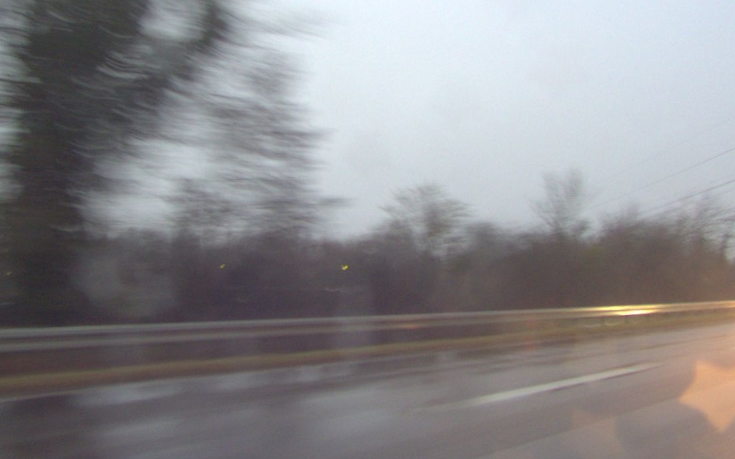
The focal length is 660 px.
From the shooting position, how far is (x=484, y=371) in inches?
447

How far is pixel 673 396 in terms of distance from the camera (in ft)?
29.5

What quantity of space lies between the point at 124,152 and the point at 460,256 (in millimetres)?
23353

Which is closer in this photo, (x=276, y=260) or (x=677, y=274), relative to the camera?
(x=276, y=260)

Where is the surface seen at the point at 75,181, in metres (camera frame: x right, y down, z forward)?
(-9.56, -1.55, 20.73)

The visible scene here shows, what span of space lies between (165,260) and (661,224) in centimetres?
3342

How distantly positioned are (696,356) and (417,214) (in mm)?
31772

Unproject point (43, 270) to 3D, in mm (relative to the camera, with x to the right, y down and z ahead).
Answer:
(-10516, 1266, 20267)

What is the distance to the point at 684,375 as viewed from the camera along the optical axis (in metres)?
11.1

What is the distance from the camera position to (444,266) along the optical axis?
39478 mm

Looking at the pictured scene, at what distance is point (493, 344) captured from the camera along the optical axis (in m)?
16.4

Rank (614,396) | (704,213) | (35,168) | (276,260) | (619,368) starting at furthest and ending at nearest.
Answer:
(704,213)
(276,260)
(35,168)
(619,368)
(614,396)

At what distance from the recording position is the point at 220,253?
35.7 meters

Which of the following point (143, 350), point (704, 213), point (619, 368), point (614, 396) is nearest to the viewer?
point (614, 396)

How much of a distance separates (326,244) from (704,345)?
25.1m

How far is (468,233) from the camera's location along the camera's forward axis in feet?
146

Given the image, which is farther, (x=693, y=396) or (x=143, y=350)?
(x=143, y=350)

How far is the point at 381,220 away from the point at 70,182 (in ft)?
77.3

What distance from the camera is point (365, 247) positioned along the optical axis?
133 feet

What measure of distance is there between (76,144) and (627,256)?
3572 centimetres

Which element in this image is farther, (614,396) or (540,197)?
(540,197)

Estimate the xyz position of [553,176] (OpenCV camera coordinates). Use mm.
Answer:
(11388, -3073, 43810)

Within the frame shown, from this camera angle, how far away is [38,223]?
58.0 feet
